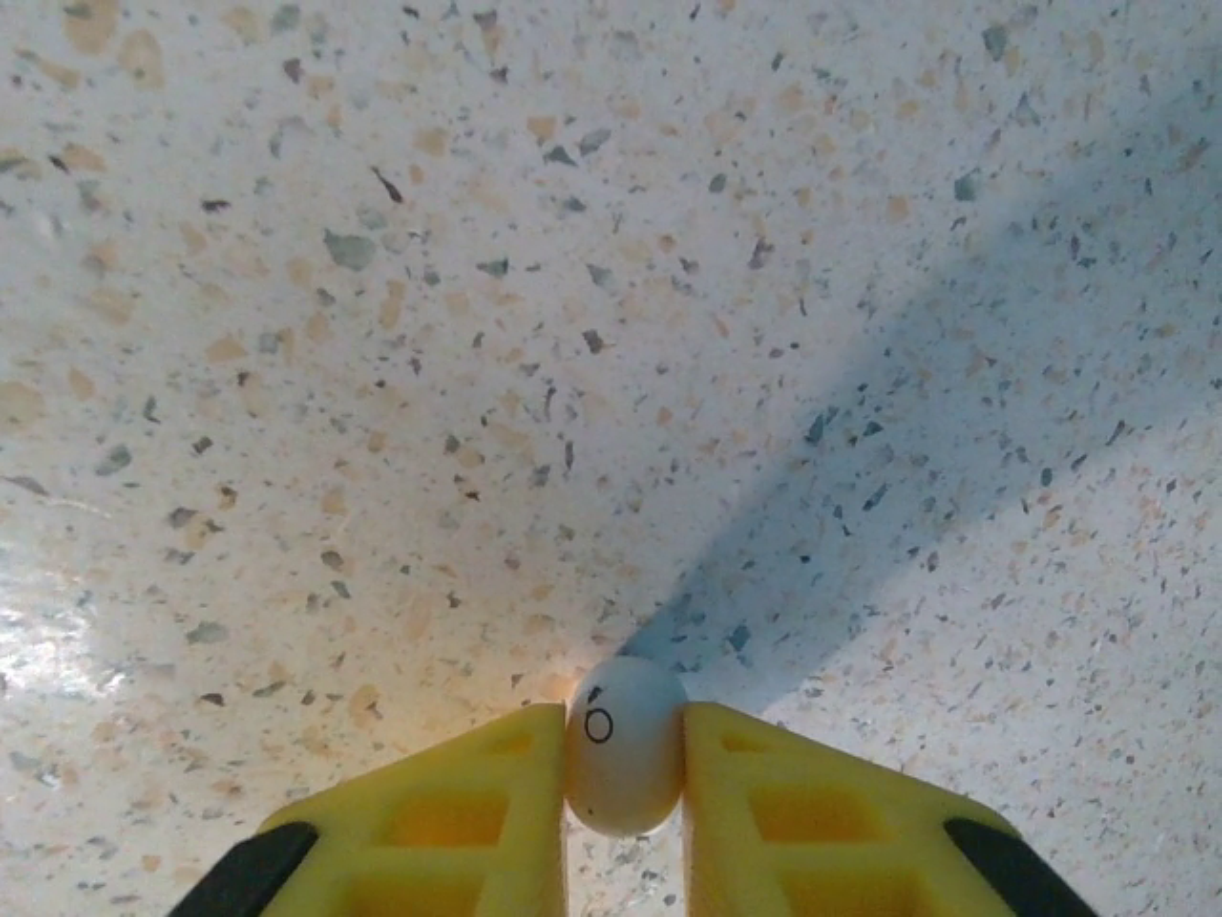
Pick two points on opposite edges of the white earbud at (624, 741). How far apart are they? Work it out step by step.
Physical size ≈ 2.0 cm
Edges: (620, 836), (629, 658)
Size in the image = √((629 - 620)² + (836 - 658)²) = 178 px
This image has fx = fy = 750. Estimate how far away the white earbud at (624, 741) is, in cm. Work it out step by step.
Distance = focal length × physical size / size in the image = 750 × 2.0 / 178 = 8.4 cm
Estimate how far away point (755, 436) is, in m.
0.097
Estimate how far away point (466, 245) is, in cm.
7.7
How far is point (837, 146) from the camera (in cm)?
8.9
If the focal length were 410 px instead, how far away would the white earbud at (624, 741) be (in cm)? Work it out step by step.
Distance = focal length × physical size / size in the image = 410 × 2.0 / 178 = 4.6 cm
